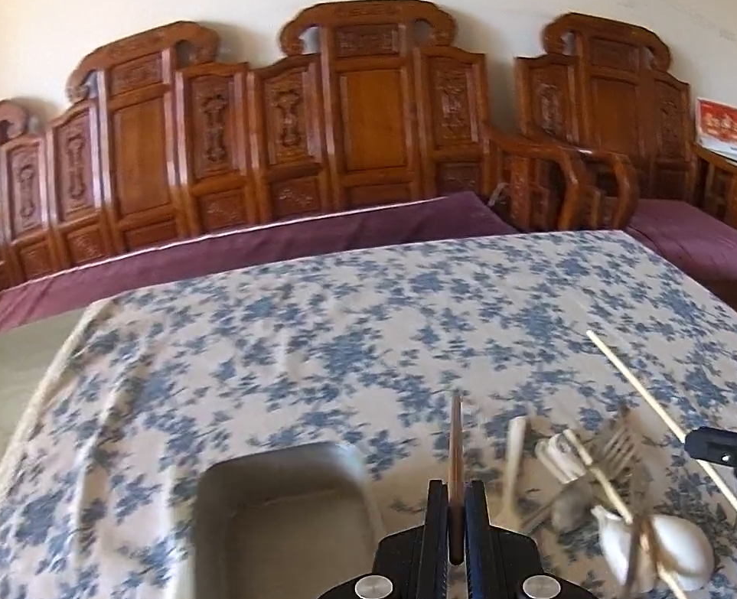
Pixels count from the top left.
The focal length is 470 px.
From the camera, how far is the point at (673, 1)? 4.0 ft.
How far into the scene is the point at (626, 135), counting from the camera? 4.5 ft.
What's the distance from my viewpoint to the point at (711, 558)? 0.7 ft.
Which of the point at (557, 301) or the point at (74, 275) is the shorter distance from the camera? The point at (557, 301).
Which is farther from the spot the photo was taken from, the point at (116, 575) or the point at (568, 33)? The point at (568, 33).
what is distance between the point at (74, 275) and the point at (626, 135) 6.0 ft.
